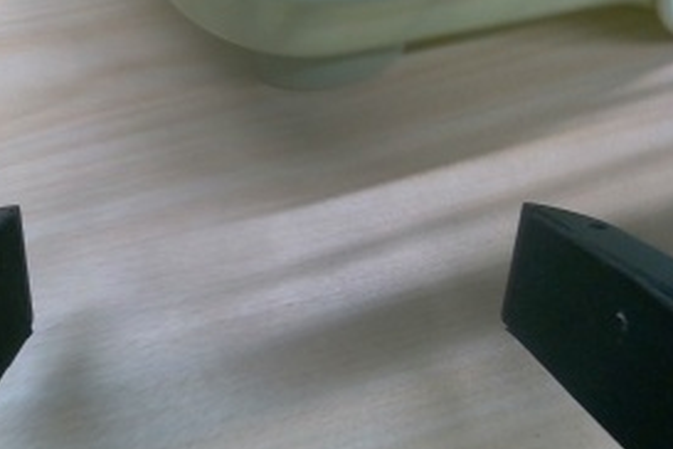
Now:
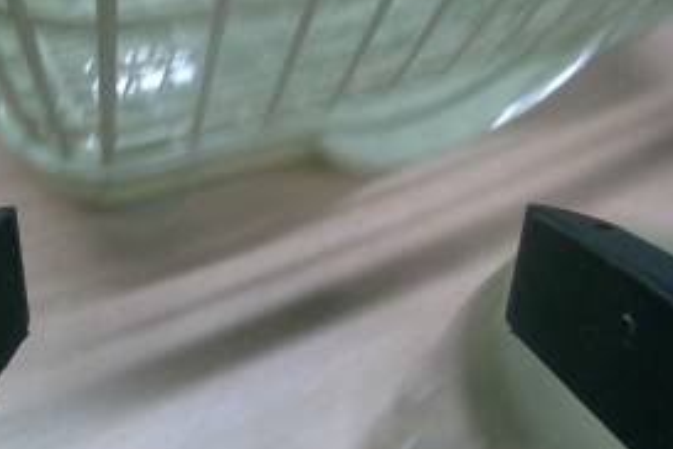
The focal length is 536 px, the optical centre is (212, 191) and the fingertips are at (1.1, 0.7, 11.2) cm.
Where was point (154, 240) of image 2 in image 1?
[340, 122]
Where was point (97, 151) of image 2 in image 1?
out of view
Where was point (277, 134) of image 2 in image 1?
out of view
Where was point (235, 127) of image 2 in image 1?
out of view
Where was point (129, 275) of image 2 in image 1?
[299, 177]
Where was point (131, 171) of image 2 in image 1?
out of view
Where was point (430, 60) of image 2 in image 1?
out of view
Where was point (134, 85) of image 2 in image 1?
out of view
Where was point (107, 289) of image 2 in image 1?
[266, 197]
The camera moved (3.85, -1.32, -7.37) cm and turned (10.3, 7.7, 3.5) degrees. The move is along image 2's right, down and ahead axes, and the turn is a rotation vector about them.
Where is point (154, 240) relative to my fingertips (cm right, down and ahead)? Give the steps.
Match in image 1: (340, 122)
Lens distortion: small
Without the rotation = (340, 122) rotated by (-10.3, -7.7, -3.5) degrees = (264, 214)
Shift in x = 264 − 154 = 110 px
Pixels from centre = 264 − 212 = 52 px
Depth = (focal length × move right − pixels from centre × move ahead) / shift = (536 × 3.85 − 52 × (-7.37)) / 110 = (2063.6 − (-383.24)) / 110 = 2446.84 / 110 = 22.2 cm
Right of the camera = (x − centre x) × depth / focal length = (154 − 212) × 22.2 / 536 = -2.4 cm
Down from the camera = (y − centre y) × depth / focal length = (240 − 191) × 22.2 / 536 = 2.0 cm
Offset = (right, down, depth) − fingertips = (-2.4, 2.0, 22.2) − (1.1, 0.7, 11.2) = (-3.5, 1.3, 11.0) cm
Between the fingers? no
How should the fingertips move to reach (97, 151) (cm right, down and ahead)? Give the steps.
Match in image 1: out of view, so can't triangulate
Depth by eye ≈ 17.8 cm
Right of the camera = (x − centre x) × depth / focal length = (97 − 212) × 17.8 / 536 = -3.8 cm
Down from the camera = (y − centre y) × depth / focal length = (151 − 191) × 17.8 / 536 = -1.3 cm
Offset = (right, down, depth) − fingertips = (-3.8, -1.3, 17.8) − (1.1, 0.7, 11.2) = (-4.9, -2.0, 6.6) cm
Between the fingers? no
